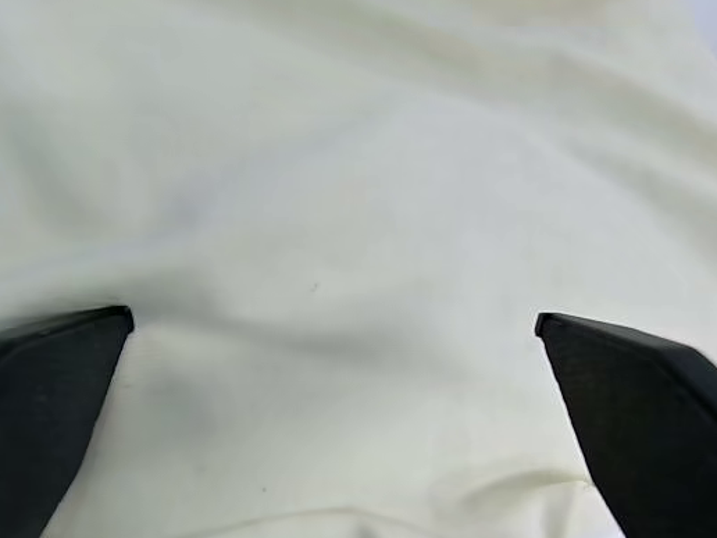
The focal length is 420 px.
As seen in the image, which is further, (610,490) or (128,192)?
(128,192)

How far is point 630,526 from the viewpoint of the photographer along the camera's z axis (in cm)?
6.7

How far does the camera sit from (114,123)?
104 millimetres

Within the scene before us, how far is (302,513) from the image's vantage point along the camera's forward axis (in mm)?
96

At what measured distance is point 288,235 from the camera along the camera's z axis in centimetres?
11.1

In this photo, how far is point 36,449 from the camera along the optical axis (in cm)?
6.5

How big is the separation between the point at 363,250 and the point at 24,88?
89mm

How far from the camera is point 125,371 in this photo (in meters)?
0.092

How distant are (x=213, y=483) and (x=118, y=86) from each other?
0.328 feet

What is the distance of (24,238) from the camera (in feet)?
0.295

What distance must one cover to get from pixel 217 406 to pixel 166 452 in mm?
14

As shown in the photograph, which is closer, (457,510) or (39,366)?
(39,366)

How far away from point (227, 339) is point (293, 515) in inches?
1.75

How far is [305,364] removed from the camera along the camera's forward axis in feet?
0.358

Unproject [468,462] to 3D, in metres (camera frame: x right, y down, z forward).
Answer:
(0.033, 0.057, 0.124)

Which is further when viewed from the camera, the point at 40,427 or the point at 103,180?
the point at 103,180

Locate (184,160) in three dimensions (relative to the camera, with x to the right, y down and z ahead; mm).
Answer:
(-45, -28, 109)

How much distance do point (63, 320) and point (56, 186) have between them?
0.116ft

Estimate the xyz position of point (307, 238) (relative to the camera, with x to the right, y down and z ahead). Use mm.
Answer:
(-13, -8, 111)

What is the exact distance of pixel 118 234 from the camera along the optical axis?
0.097 metres
